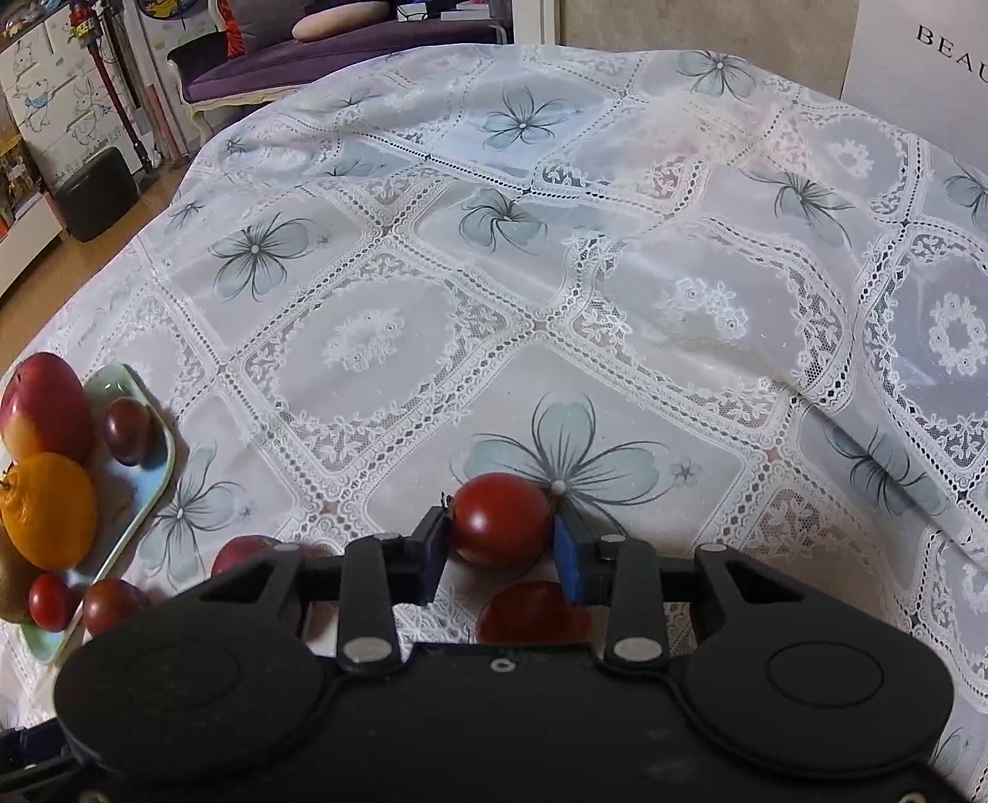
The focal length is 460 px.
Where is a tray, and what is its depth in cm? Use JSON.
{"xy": [149, 482], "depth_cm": 19.8}
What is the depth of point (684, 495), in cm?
16.5
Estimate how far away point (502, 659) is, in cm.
5.6
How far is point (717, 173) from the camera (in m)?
0.220
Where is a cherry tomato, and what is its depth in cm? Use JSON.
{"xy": [501, 519], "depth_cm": 12.8}
